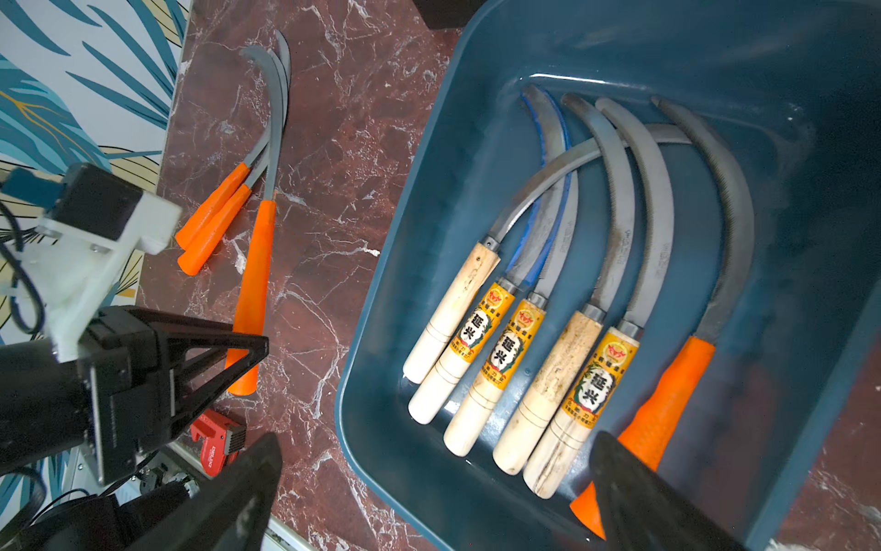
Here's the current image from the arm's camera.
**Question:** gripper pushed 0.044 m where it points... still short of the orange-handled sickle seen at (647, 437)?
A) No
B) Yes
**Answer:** B

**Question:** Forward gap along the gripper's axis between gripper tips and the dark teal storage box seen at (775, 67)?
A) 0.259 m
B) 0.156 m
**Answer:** B

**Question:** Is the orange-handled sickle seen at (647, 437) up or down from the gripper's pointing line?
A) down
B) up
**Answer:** A

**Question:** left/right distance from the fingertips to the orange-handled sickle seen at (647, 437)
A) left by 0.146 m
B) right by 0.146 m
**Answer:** B

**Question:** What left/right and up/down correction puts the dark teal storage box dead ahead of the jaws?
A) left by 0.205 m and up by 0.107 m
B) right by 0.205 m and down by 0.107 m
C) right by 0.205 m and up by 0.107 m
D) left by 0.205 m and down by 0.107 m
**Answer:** C

